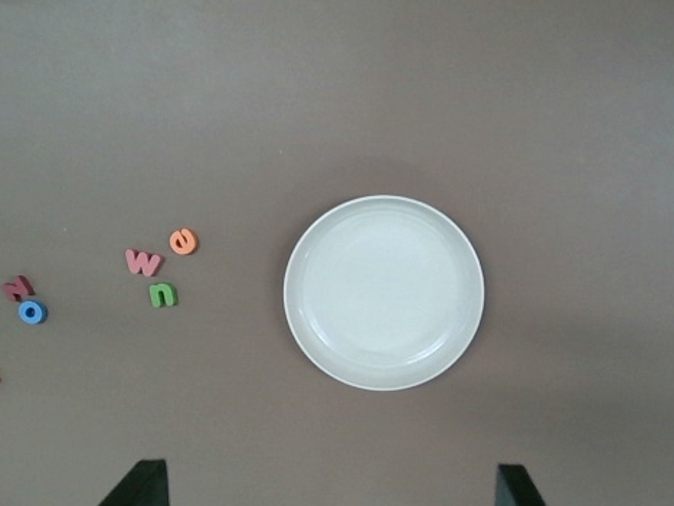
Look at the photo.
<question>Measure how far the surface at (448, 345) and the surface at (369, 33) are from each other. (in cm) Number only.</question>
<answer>31.5</answer>
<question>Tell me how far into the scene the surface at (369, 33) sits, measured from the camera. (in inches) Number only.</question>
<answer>21.1</answer>
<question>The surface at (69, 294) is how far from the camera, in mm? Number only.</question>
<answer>607</answer>
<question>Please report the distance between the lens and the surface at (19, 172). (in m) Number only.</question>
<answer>0.592</answer>
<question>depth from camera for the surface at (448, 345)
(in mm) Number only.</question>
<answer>560</answer>
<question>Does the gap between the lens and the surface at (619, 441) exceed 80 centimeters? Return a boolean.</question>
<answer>False</answer>
